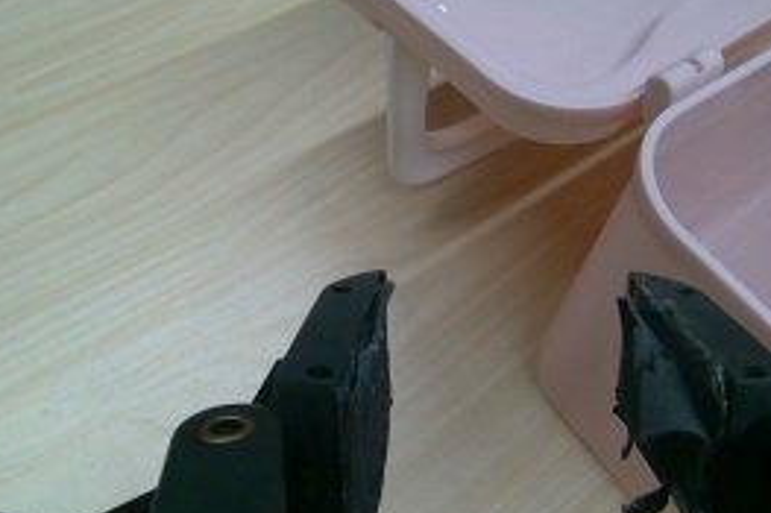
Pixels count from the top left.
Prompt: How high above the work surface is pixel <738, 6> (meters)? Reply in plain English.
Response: Its height is 0.107 metres.

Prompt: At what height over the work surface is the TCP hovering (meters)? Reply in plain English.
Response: I'd estimate 0.130 metres.

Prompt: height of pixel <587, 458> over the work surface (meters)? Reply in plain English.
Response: It's 0.000 metres up.

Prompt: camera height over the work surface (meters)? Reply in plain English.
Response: It's 0.233 metres up.

